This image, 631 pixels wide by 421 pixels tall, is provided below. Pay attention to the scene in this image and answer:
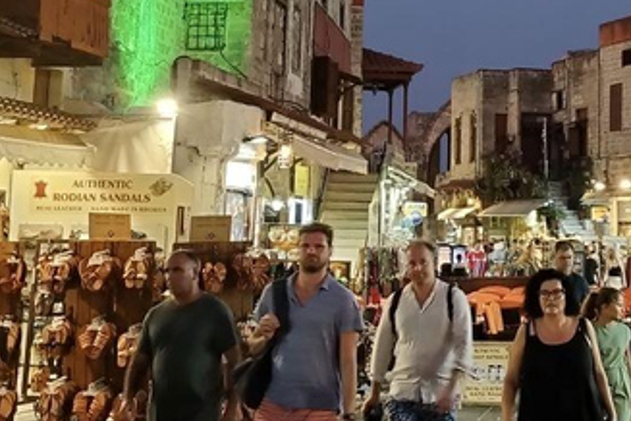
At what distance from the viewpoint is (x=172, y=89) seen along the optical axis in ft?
70.3

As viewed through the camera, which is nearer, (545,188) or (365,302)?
(365,302)

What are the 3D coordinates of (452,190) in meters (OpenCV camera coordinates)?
(6.17, -0.91, 46.27)

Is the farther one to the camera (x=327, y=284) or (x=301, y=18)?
(x=301, y=18)

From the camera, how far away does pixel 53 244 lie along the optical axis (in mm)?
9406

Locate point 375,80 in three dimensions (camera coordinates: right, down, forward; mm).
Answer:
(2120, -4543, 36272)

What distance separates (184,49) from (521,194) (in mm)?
20287

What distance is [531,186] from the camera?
39511 millimetres

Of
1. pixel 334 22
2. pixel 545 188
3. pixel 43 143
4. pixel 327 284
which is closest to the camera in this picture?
pixel 327 284

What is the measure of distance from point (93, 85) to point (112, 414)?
11.1m

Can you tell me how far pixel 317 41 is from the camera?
28887 mm

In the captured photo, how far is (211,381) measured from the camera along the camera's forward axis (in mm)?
5953

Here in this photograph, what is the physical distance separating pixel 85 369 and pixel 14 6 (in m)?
8.48

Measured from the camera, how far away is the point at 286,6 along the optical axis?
25599mm

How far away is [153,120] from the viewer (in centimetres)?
1558

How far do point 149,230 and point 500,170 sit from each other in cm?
2961

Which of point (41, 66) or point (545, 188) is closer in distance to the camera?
point (41, 66)

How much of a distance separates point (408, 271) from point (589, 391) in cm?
144

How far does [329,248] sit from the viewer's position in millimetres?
5808

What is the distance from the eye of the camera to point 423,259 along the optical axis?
6.31 m

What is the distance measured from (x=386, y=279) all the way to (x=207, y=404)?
13.6 meters

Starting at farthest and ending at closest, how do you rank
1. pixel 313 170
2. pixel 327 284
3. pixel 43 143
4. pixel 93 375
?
1. pixel 313 170
2. pixel 43 143
3. pixel 93 375
4. pixel 327 284

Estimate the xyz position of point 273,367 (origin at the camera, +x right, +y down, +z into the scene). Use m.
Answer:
(-0.22, 0.83, 5.53)
